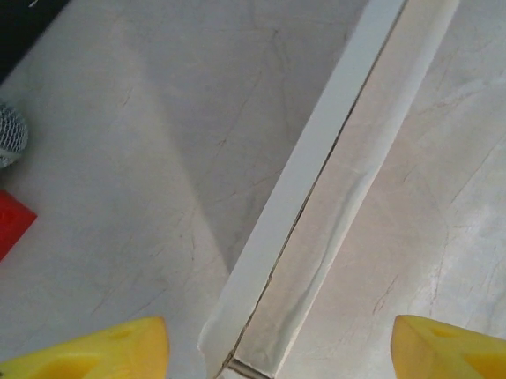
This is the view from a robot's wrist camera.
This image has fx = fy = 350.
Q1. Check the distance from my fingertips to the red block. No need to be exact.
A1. 227 millimeters

